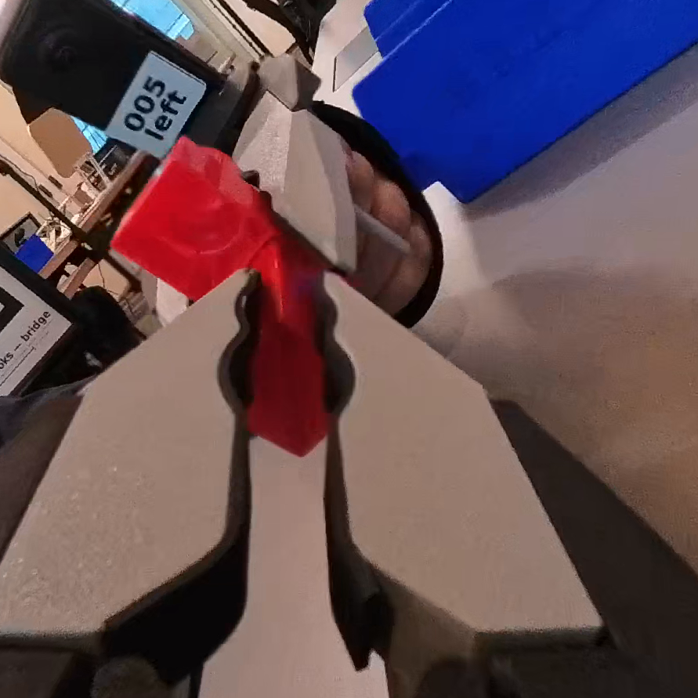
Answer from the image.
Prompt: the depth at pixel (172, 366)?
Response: Close to 3.9 inches.

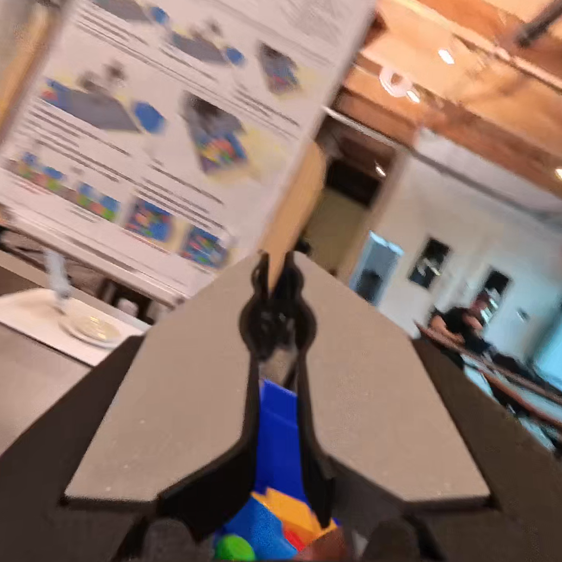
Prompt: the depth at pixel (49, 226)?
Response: Close to 17.8 inches.

